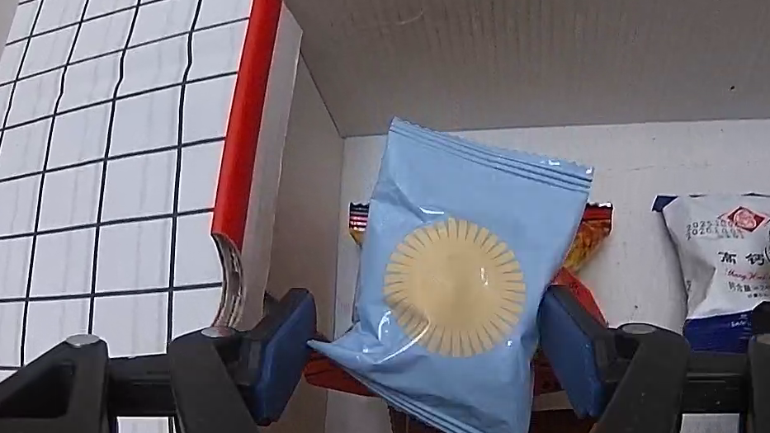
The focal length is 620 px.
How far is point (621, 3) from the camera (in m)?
0.214
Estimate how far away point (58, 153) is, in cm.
32.0
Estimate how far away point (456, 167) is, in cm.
16.7
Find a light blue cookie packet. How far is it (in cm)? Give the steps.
Location: (468, 231)
Opposite edges: (413, 415), (481, 145)
Size in the image = √((481 - 413)² + (415 - 145)²) = 278 px
True size ≈ 7.4 cm
Distance from the camera = focal length × true size / size in the image = 620 × 7.4 / 278 = 16.5 cm
